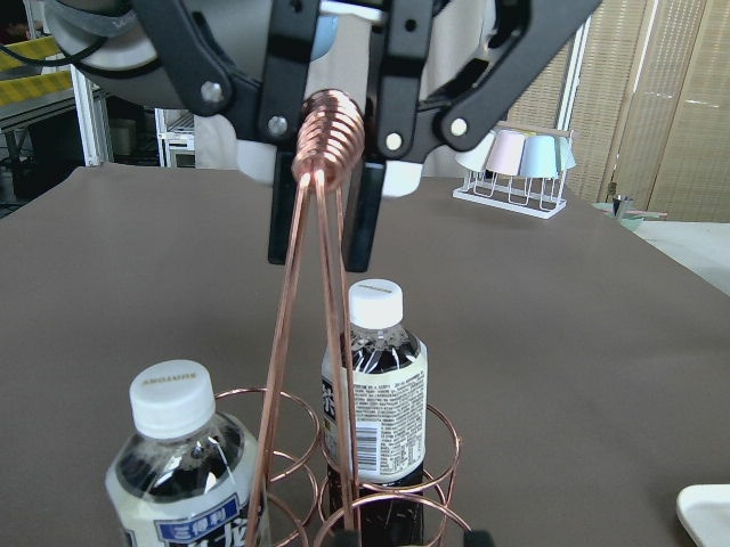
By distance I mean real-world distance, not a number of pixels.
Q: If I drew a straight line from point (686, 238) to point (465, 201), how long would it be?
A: 0.626m
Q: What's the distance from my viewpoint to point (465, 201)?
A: 1.198m
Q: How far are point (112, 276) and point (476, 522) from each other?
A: 0.602m
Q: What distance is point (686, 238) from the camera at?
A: 1.361m
